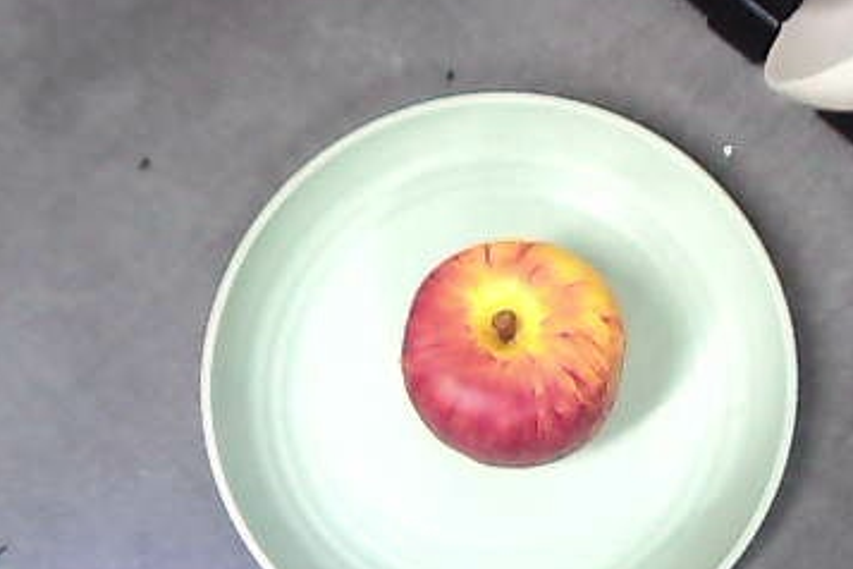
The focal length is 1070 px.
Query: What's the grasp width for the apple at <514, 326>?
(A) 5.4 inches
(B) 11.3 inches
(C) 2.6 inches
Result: (C) 2.6 inches
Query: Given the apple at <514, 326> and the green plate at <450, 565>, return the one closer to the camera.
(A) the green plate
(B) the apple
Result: (B) the apple
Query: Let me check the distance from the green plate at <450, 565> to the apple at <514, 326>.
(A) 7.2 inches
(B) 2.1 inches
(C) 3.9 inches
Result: (C) 3.9 inches
